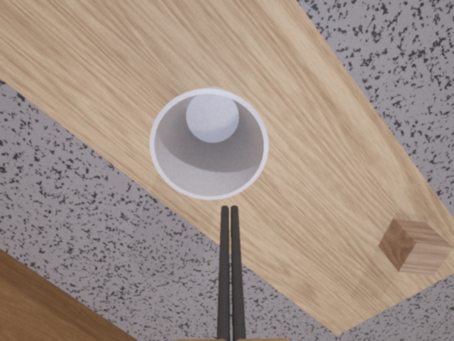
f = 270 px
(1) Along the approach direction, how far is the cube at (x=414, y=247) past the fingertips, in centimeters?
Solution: 10 centimeters
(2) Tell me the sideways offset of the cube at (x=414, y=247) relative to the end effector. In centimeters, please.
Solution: right: 19 centimeters
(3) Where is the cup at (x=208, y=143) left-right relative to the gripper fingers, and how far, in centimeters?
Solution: left: 2 centimeters
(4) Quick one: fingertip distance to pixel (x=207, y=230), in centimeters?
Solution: 19 centimeters
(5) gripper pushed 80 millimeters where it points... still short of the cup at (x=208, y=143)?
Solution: yes
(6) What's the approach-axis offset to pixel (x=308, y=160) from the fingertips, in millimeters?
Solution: 141 millimeters
